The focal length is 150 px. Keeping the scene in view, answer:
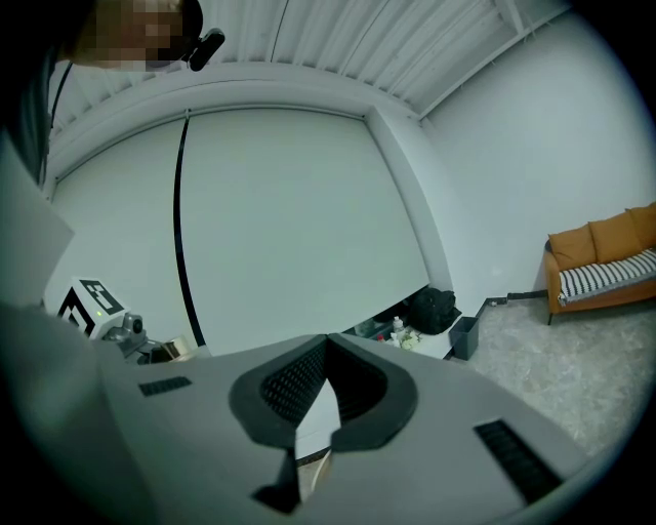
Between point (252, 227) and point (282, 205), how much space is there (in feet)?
0.739

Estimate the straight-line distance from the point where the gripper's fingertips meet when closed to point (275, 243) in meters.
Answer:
0.817

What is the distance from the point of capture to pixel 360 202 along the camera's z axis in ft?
3.680

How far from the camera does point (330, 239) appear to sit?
980 mm

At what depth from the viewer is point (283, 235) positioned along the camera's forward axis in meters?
0.878

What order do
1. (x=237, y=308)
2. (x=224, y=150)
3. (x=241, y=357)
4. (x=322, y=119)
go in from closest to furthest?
(x=241, y=357) → (x=237, y=308) → (x=224, y=150) → (x=322, y=119)

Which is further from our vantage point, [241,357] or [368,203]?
[368,203]

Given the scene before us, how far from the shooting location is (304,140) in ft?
3.441

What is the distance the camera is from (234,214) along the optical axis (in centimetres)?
79.3

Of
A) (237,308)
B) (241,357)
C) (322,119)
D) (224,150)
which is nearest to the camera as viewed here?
(241,357)

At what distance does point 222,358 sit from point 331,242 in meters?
0.935

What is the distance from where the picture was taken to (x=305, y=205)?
95.8 centimetres

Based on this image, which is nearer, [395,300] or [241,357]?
[241,357]

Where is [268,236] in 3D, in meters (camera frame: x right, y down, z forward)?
(-0.342, -0.140, 0.846)

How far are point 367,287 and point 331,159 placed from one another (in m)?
1.022

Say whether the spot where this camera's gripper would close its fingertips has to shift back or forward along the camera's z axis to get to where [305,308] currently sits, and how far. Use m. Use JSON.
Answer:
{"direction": "forward", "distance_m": 0.748}

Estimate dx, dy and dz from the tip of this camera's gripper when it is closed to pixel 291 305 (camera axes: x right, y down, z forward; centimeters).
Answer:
(-19.4, 19.3, 72.3)

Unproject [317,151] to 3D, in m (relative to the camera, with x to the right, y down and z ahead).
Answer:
(-0.084, -0.865, 1.070)

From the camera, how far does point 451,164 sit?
150.1 centimetres

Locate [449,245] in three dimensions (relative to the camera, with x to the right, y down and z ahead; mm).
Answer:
(1079, -136, 1163)

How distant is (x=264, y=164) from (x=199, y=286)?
0.856 m

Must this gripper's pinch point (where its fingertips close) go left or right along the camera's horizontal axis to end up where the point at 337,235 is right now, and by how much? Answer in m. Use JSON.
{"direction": "right", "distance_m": 0.072}

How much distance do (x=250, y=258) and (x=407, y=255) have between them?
116.8 centimetres

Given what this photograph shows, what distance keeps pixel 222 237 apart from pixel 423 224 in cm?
151.4

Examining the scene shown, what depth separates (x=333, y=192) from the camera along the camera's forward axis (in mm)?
1052

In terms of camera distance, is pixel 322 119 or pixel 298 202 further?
pixel 322 119

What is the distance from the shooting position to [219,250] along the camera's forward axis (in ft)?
2.425
